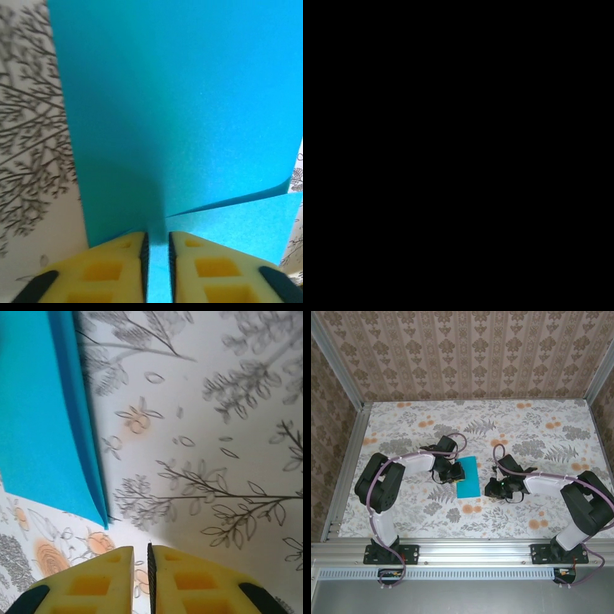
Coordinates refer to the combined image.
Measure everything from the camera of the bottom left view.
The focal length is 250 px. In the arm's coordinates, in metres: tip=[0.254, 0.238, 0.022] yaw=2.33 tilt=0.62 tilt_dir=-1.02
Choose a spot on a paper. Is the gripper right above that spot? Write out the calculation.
Paper: pixel (36, 418)
Going straight down, the gripper lands at: (158, 540)
Gap right in the picture: about -0.068 m
Gap up in the picture: about 0.046 m
Picture right, in the arm's axes = (cos(yaw), sin(yaw)) = (cos(2.33), sin(2.33)) = (-0.688, 0.725)
Picture up, in the arm's axes = (-sin(yaw), cos(yaw)) = (-0.725, -0.688)
Move = gap right * picture right + gap up * picture up = -0.068 * (-0.688, 0.725) + 0.046 * (-0.725, -0.688) = (0.013, -0.081) m
Target = tip + move = (0.254, 0.238) + (0.013, -0.081) = (0.267, 0.157) m
Distance to move = sqrt(0.013^2 + (-0.081)^2) = 0.082 m
Lined up (within 0.02 m)? 0.082 >= 0.02, so no
